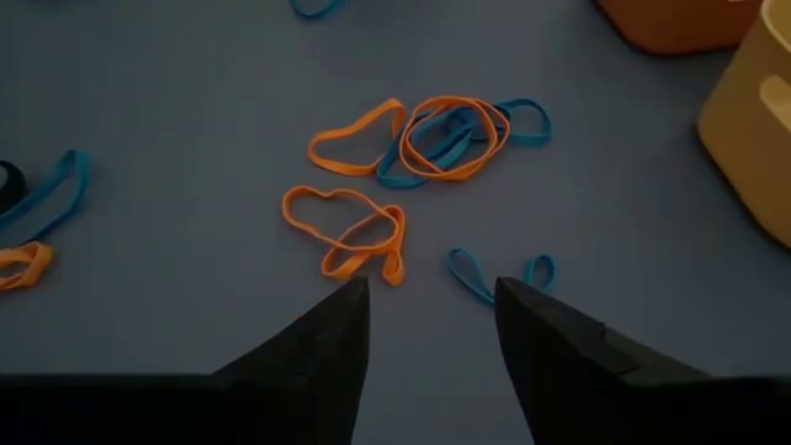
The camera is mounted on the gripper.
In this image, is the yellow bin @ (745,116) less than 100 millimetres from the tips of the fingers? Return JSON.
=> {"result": false}
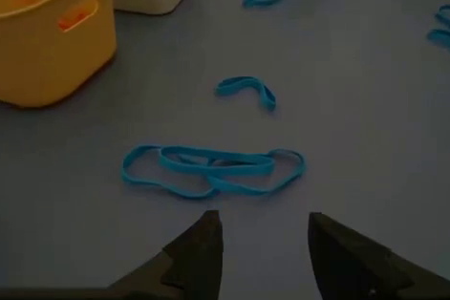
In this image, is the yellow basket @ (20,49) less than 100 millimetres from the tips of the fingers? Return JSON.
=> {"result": false}
